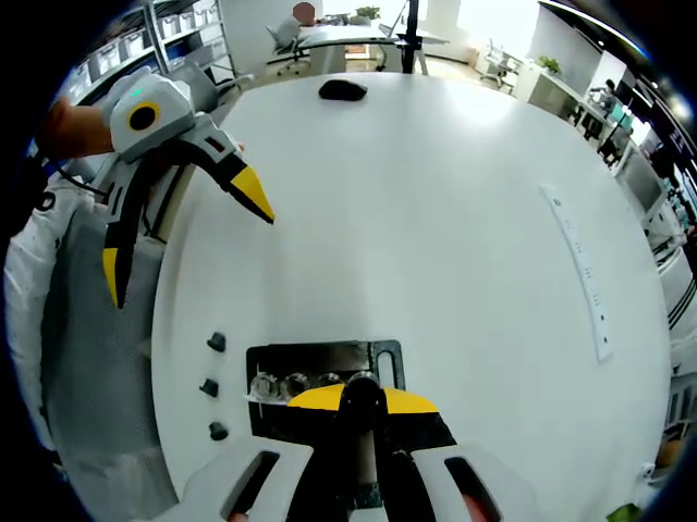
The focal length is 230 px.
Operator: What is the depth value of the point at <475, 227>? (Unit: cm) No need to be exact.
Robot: In camera coordinates, the point at <475, 227> has a depth of 24 cm.
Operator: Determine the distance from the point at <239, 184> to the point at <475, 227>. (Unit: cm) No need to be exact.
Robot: Measured in 3D, the distance from the point at <239, 184> to the point at <475, 227> is 25 cm.
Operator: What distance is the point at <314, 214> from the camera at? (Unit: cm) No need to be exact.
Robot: Along the camera's viewing axis, the point at <314, 214> is 25 cm out.
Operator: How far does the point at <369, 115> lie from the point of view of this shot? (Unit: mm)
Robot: The distance between the lens and the point at <369, 115> is 329 mm.
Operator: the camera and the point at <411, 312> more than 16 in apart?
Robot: No
